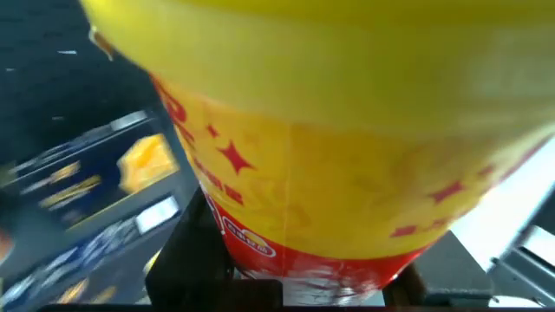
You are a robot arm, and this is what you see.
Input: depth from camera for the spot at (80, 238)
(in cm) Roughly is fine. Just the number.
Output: 35
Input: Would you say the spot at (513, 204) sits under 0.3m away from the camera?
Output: no
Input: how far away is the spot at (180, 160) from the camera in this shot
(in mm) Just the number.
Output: 414
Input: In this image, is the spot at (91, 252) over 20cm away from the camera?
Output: yes
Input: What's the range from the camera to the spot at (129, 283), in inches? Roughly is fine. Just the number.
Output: 13
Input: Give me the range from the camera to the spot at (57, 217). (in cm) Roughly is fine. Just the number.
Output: 35
